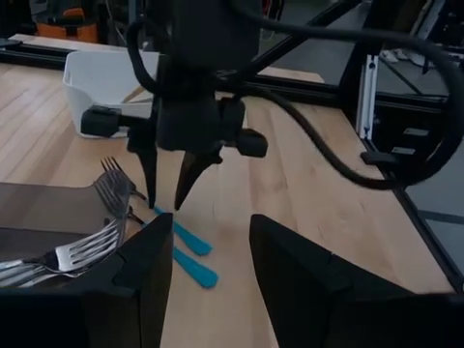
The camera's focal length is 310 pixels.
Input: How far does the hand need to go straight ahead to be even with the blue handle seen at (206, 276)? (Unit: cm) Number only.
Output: 14.4
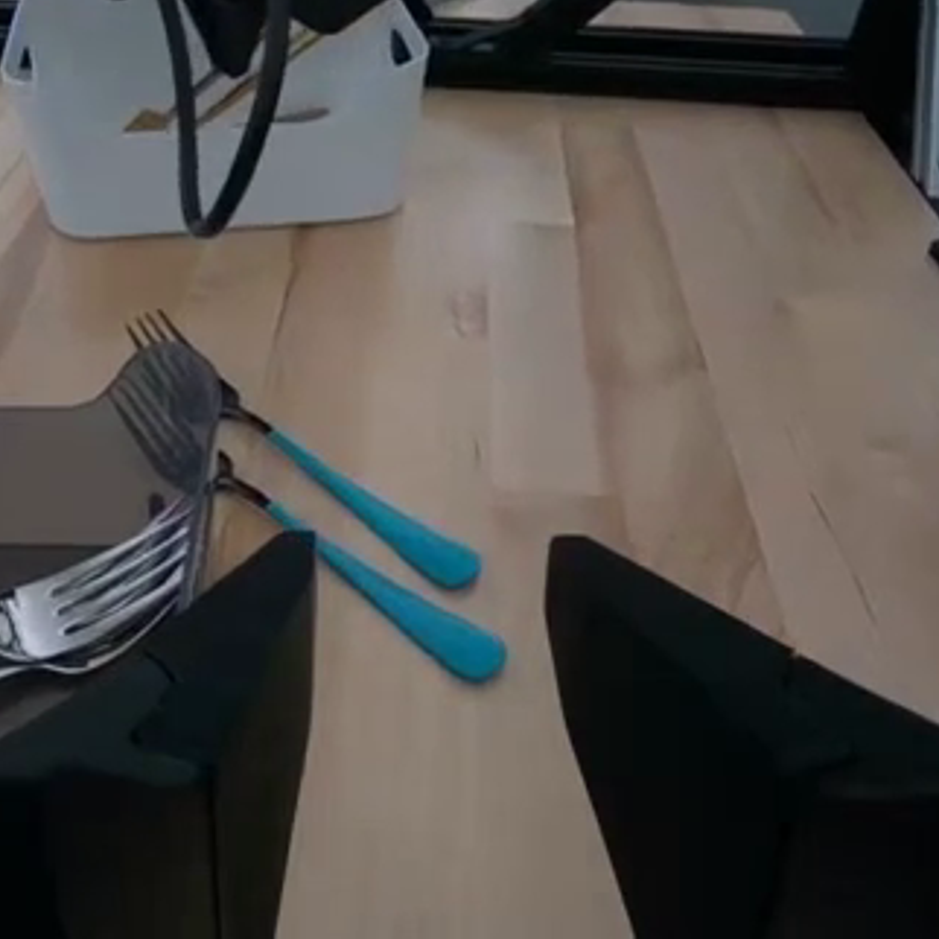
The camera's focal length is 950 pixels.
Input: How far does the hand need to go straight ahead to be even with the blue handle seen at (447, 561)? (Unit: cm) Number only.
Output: 18.2
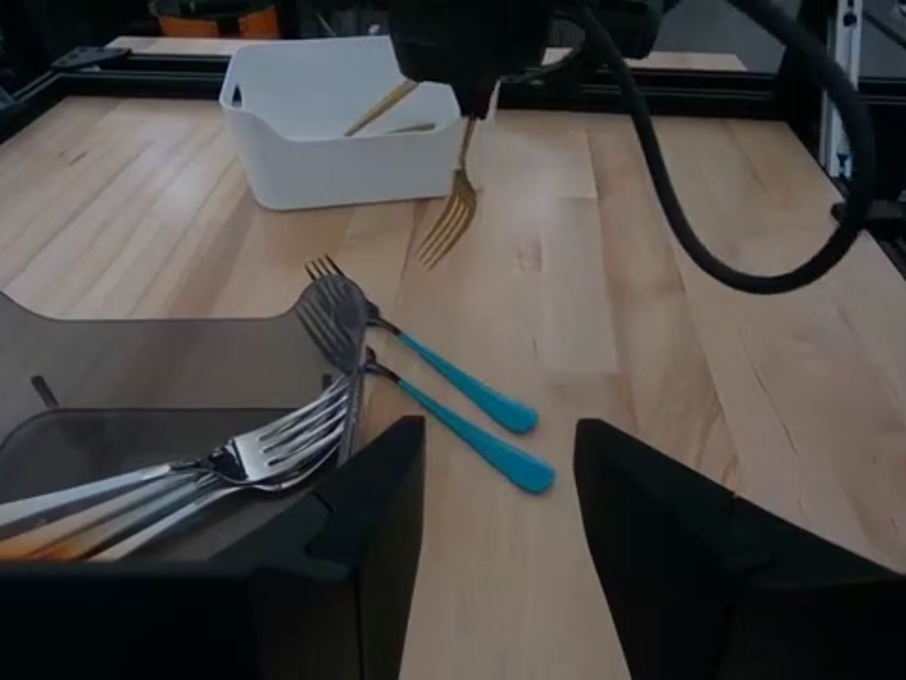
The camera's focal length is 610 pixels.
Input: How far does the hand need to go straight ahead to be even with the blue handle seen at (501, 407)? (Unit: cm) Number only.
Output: 18.9
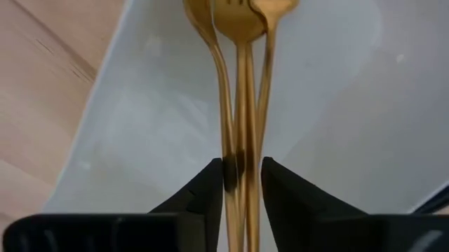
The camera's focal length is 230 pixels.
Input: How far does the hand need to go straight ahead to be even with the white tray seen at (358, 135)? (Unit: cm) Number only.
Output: 7.3
